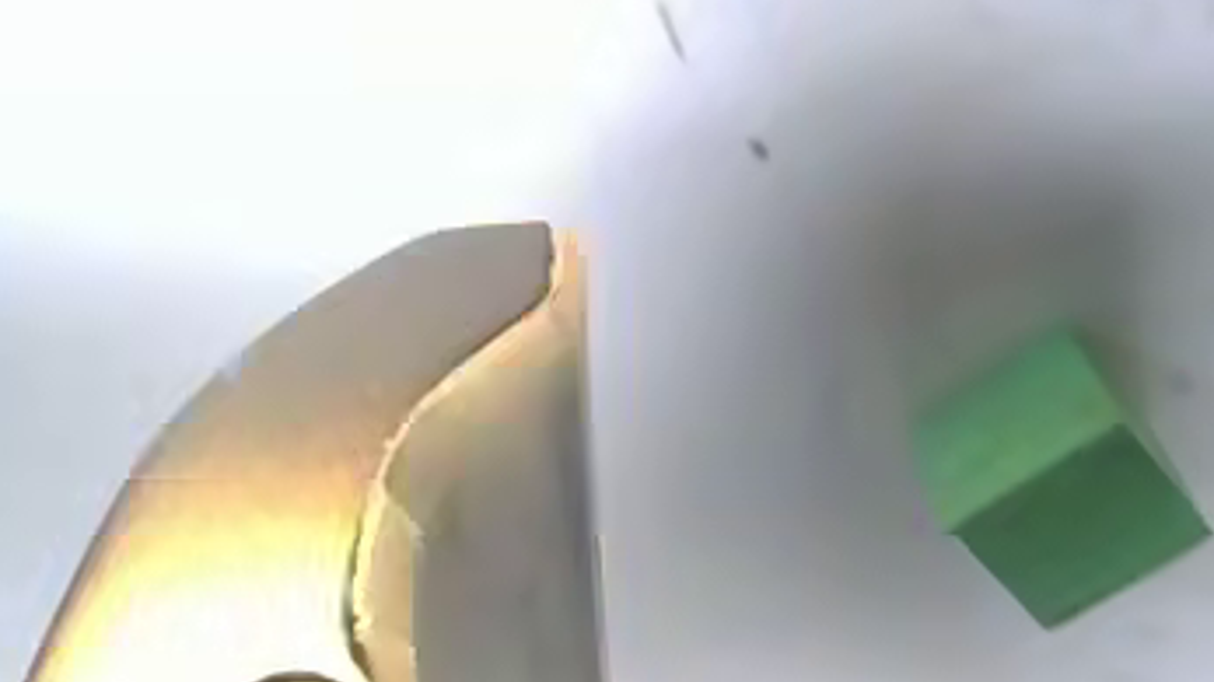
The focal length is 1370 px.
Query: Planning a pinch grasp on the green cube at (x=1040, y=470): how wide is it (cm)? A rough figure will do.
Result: 4 cm.
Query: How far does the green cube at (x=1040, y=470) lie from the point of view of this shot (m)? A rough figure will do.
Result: 0.28 m.
